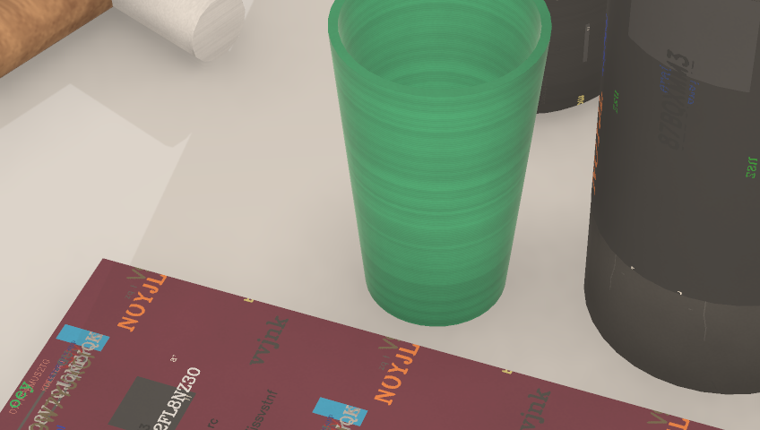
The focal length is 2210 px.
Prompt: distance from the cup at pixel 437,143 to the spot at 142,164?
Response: That's roughly 15.7 centimeters.

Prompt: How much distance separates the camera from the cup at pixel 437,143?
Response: Close to 64.4 centimeters.

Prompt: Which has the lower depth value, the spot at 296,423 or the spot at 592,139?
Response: That's the spot at 296,423.

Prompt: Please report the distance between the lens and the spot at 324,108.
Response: 78.6 centimeters or so.

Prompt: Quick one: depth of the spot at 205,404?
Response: It's about 66.9 centimeters away.

